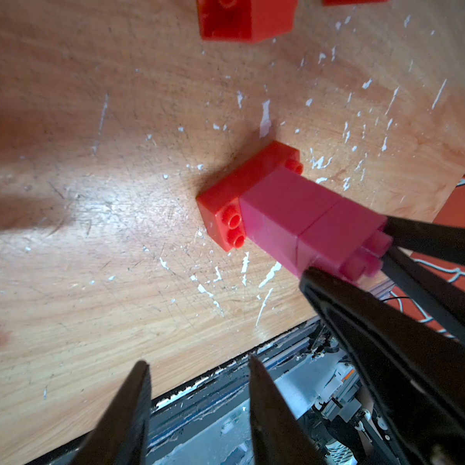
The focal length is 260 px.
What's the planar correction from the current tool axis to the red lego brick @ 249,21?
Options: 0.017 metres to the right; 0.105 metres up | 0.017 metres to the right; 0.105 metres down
0.017 metres to the right; 0.105 metres up
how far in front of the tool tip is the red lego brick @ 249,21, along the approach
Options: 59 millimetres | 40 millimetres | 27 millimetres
40 millimetres
